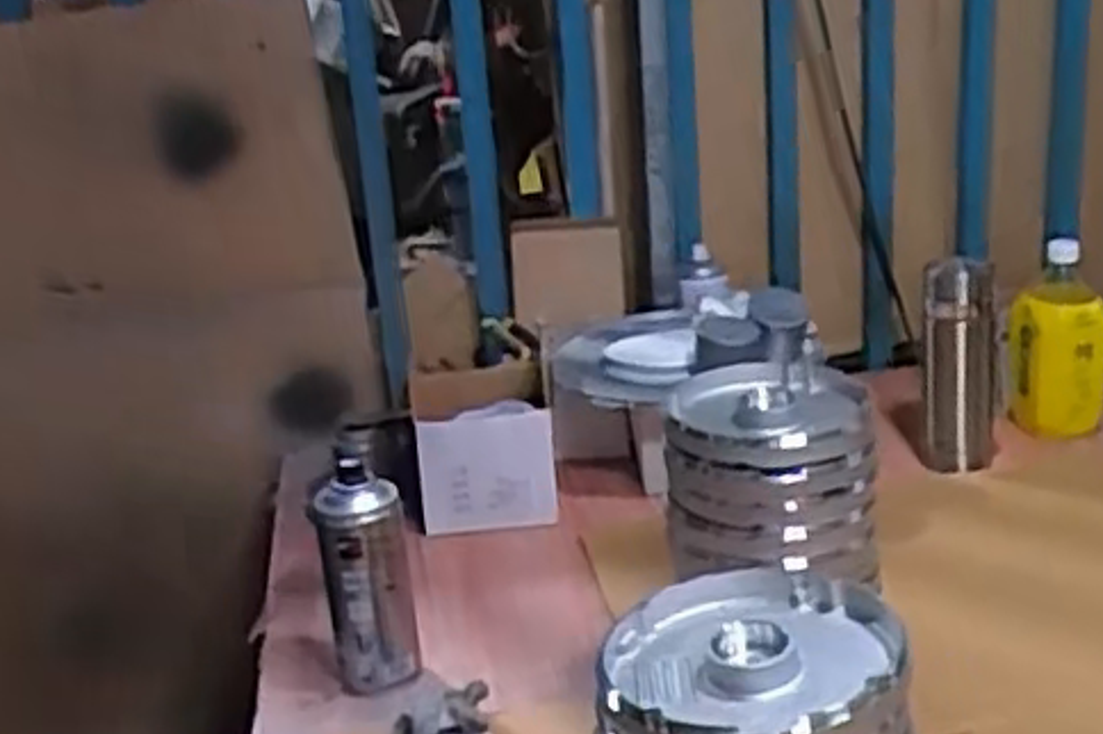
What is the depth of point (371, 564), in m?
0.955
